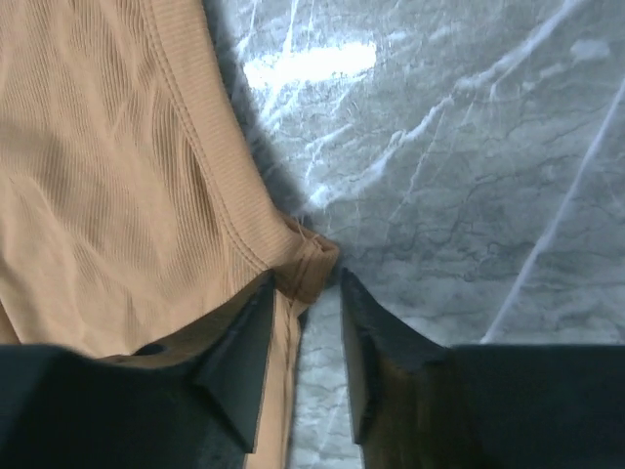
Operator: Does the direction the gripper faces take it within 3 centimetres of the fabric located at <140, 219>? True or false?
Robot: False
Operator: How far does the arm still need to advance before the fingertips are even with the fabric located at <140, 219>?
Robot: 3.2 centimetres in the pointing direction.
